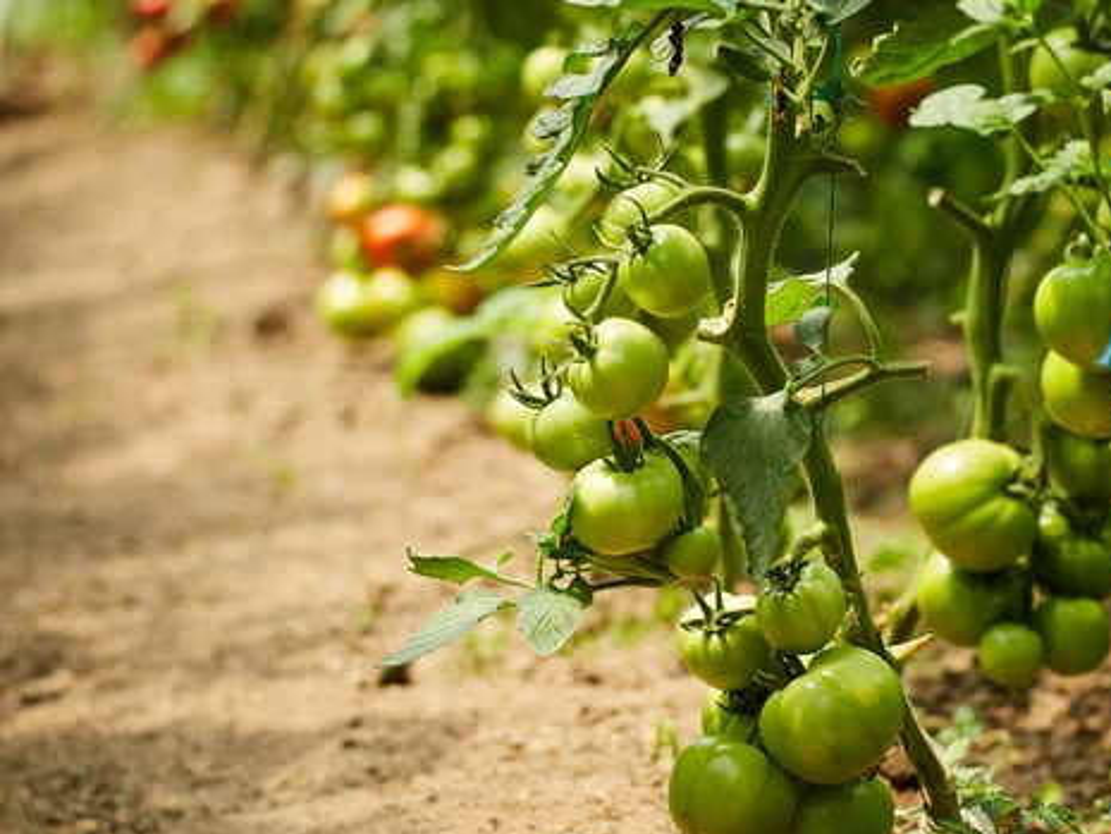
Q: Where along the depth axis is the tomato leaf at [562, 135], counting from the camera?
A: It's 118.9 cm away.
